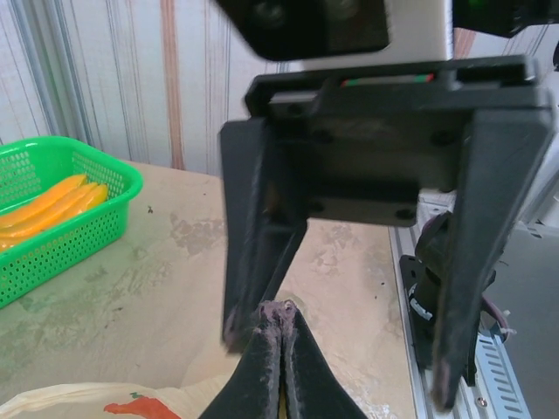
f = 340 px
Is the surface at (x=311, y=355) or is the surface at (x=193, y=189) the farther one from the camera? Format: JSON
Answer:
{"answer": "surface at (x=193, y=189)"}
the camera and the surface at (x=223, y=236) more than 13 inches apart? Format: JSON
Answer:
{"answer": true}
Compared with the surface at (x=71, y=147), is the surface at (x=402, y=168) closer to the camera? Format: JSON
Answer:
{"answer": true}
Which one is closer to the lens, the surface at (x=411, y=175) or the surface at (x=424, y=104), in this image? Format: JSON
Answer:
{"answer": "surface at (x=424, y=104)"}
